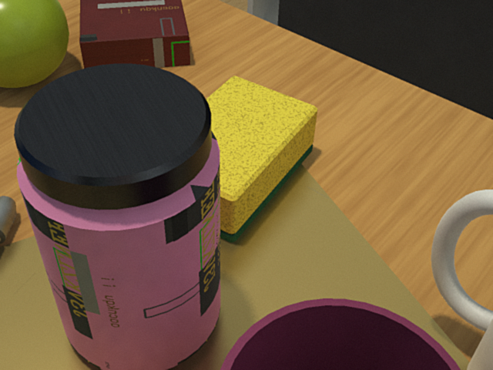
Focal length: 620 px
Question: Depth-wise, the spot at pixel (84, 317) or the spot at pixel (402, 100): which comes first?
Answer: spot at pixel (84, 317)

Question: i need the depth for the jar at pixel (125, 211)
Report lengths in cm.
Answer: 21.1

Question: The spot at pixel (63, 292) — depth (cm)?
Answer: 24.8

